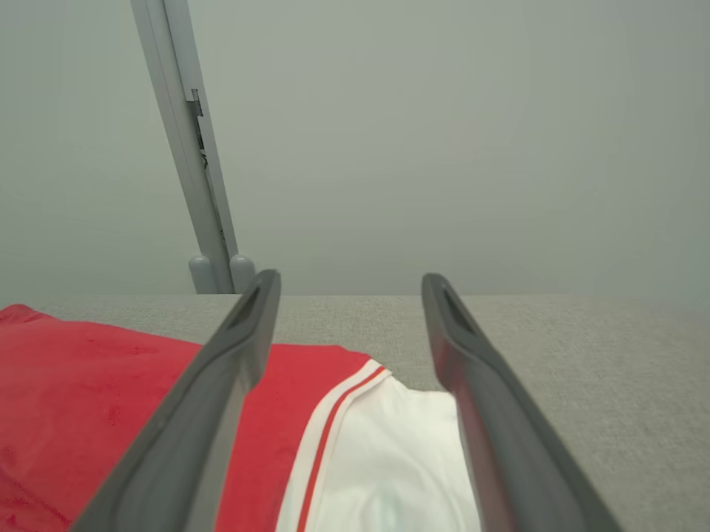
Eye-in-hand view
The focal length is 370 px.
The distance between the lens and the point at 630,199 is 20.6 in.
Between the point at 354,206 and the point at 505,386, the lens is nearest to the point at 505,386.
The direct distance between the point at 200,433 and the point at 526,89 works out to 20.7 in.
Taking depth into account, the point at 630,199 and the point at 354,206 are 16.1 in apart.
In camera coordinates, the point at 526,89 has a depth of 17.7 in.
The camera sees the point at 58,83 at a depth of 18.1 in.
